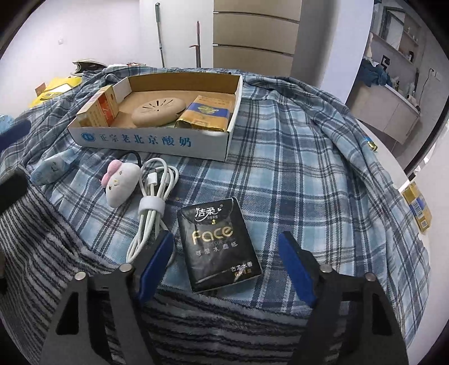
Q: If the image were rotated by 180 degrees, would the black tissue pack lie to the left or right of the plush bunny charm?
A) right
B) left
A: B
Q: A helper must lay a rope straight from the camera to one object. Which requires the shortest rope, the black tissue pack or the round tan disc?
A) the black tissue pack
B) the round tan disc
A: A
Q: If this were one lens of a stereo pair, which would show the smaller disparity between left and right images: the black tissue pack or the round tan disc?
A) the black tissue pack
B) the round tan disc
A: B
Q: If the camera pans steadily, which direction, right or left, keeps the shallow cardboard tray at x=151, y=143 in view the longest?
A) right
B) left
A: B
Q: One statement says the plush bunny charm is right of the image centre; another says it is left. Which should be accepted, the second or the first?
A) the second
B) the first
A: A
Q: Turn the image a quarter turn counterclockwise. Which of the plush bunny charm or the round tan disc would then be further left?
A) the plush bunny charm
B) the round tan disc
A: B
